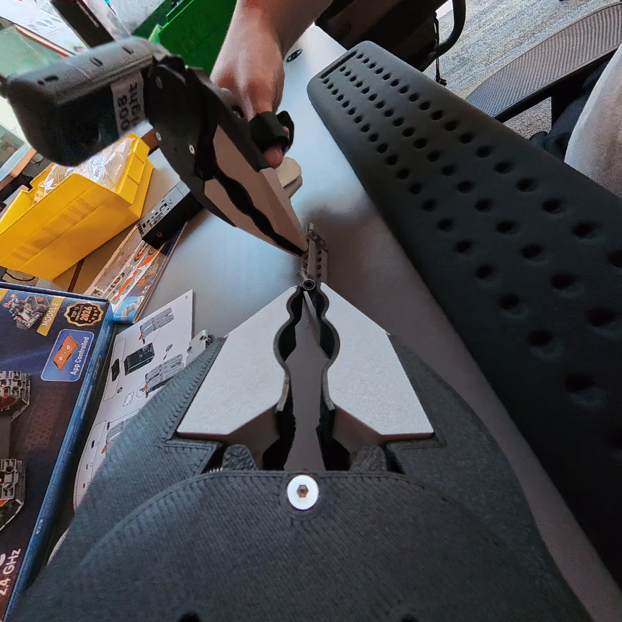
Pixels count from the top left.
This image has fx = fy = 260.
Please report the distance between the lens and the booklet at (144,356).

around 27.7 cm

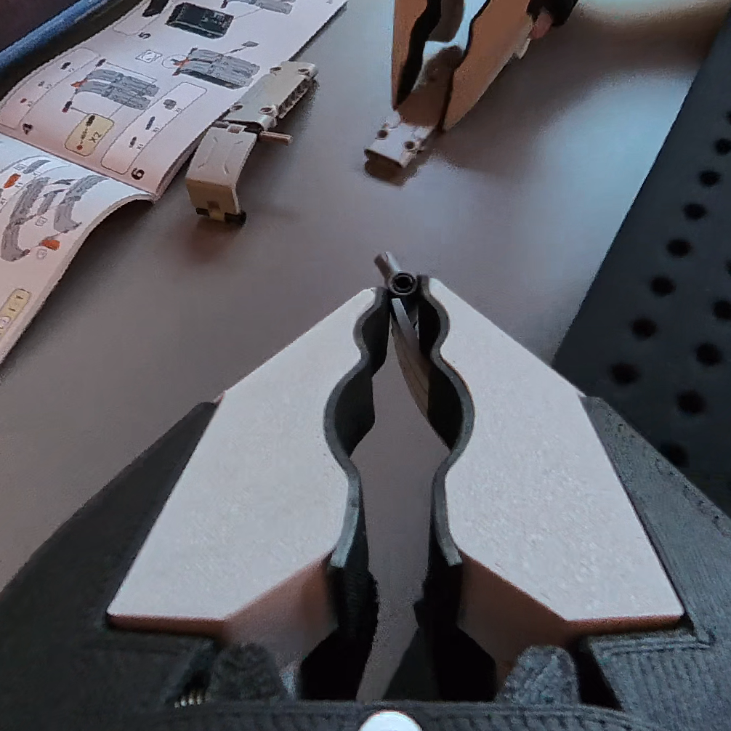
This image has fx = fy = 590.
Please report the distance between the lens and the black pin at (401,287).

around 13.7 cm

